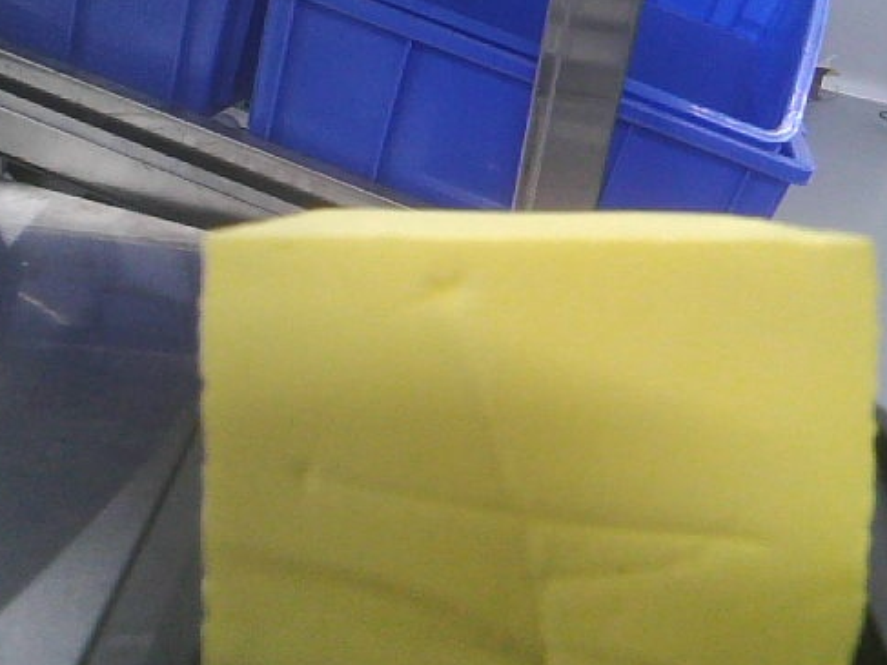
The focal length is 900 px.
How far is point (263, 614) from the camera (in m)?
0.080
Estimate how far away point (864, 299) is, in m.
0.075
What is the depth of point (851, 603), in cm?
7.8
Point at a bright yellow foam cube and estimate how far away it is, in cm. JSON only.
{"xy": [536, 445], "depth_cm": 7.6}
